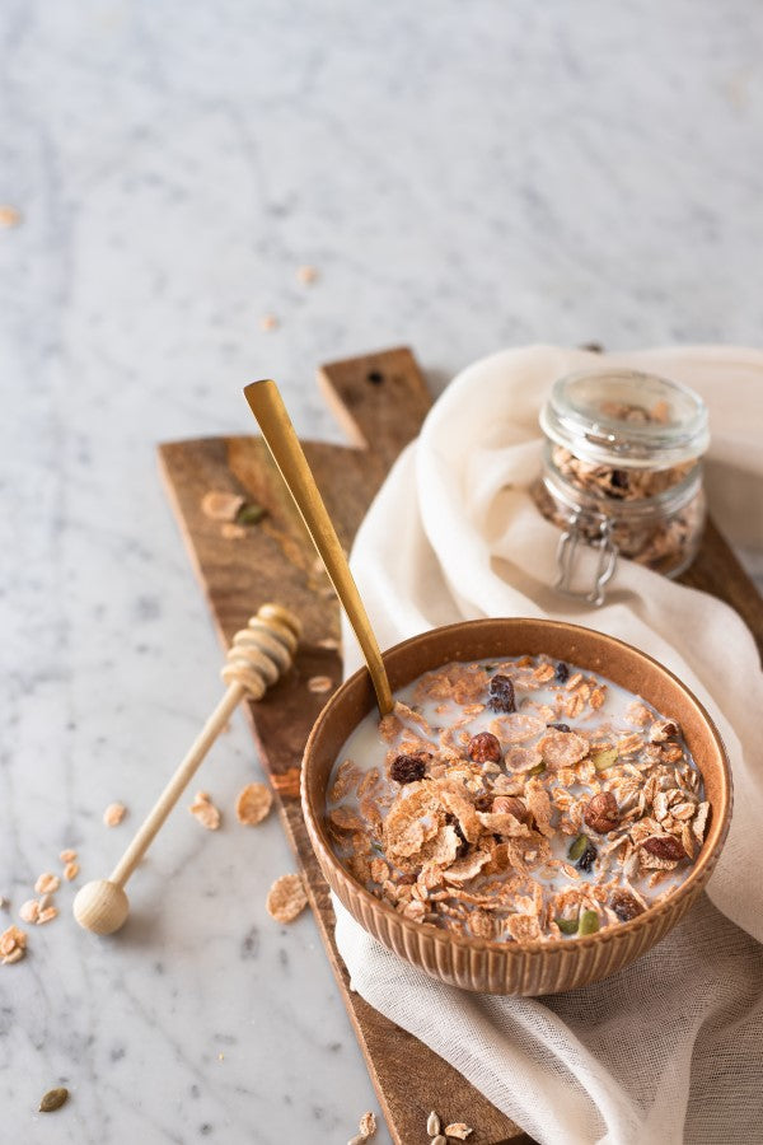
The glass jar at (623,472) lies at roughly 82.8cm from the camera.
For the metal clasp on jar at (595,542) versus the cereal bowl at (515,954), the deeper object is the metal clasp on jar.
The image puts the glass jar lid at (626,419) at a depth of 84.6cm.
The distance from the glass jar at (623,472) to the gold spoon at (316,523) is 16.2cm.
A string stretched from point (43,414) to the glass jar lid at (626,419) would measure 29.0cm.
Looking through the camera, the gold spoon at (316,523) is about 72.0cm away.
